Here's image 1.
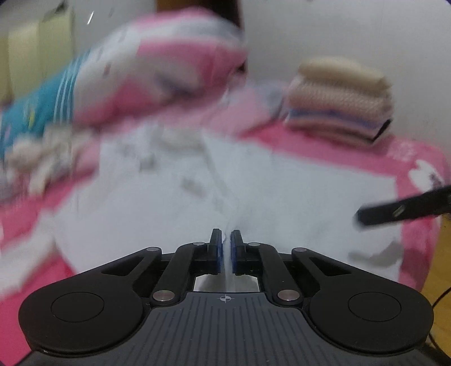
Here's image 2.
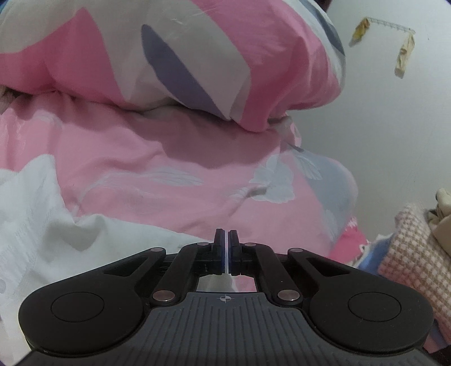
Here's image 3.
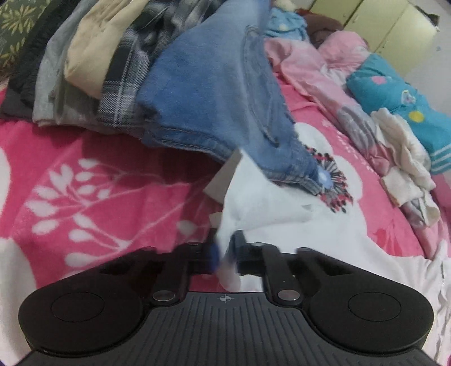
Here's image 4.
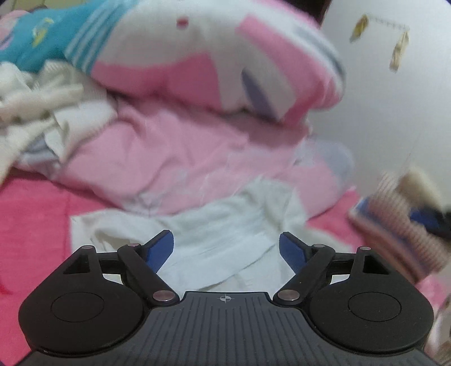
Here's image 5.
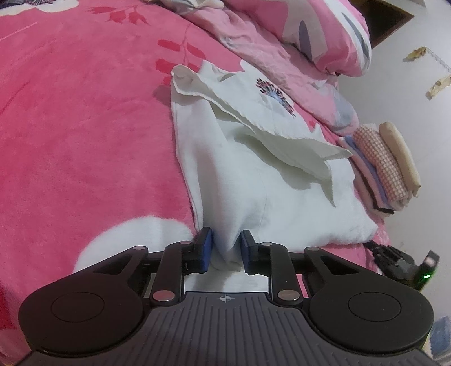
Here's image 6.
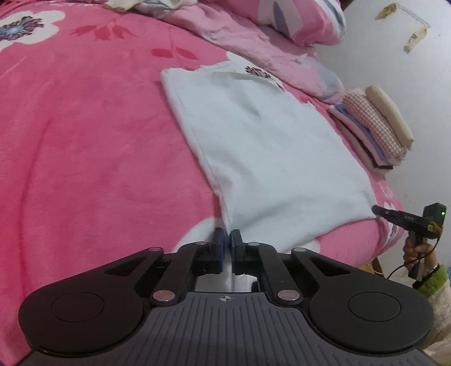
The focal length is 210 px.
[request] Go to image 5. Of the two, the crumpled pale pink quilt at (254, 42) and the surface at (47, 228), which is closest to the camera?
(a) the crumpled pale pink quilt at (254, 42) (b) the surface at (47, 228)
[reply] (b) the surface at (47, 228)
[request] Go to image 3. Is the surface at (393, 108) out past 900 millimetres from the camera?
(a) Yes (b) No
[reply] (b) No
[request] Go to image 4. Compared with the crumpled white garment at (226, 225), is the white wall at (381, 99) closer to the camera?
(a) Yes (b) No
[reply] (b) No
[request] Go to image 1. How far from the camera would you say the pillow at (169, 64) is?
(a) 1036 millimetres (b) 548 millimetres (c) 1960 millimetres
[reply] (b) 548 millimetres
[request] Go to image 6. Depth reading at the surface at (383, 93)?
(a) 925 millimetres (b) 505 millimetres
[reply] (b) 505 millimetres
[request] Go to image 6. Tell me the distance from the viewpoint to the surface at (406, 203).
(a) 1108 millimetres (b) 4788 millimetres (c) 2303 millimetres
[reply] (a) 1108 millimetres
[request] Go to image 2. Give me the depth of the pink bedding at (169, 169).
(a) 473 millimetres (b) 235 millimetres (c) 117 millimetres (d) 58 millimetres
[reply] (b) 235 millimetres
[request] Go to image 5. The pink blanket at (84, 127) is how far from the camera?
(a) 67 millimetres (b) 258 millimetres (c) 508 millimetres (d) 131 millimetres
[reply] (d) 131 millimetres
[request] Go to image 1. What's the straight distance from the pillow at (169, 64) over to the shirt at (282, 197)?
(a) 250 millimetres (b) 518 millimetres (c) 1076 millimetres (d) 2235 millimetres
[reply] (b) 518 millimetres
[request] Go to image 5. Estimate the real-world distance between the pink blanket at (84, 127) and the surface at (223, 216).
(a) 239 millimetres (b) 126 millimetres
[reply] (b) 126 millimetres
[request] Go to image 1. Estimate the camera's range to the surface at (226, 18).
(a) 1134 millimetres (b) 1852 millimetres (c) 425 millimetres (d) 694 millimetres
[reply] (b) 1852 millimetres
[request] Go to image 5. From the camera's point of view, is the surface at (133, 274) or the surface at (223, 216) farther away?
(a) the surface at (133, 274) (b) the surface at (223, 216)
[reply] (b) the surface at (223, 216)
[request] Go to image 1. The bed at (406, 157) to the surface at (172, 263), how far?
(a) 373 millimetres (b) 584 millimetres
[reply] (b) 584 millimetres
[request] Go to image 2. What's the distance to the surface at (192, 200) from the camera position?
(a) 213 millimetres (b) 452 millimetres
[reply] (a) 213 millimetres
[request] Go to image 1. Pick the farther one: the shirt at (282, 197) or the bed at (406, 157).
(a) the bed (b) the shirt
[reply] (a) the bed
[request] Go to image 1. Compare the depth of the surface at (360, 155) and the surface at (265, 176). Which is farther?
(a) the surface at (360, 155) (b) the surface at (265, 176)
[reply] (a) the surface at (360, 155)
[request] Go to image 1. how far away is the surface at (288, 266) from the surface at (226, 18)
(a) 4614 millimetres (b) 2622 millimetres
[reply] (b) 2622 millimetres
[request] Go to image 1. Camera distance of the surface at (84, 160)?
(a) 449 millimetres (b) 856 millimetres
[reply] (a) 449 millimetres
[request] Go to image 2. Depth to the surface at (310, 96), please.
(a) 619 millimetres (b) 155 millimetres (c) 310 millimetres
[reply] (c) 310 millimetres
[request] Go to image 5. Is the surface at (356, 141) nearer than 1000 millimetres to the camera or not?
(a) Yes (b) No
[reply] (a) Yes
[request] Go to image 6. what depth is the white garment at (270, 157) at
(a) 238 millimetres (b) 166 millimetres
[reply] (a) 238 millimetres
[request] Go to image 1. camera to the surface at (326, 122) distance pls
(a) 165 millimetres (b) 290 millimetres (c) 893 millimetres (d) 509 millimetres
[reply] (d) 509 millimetres
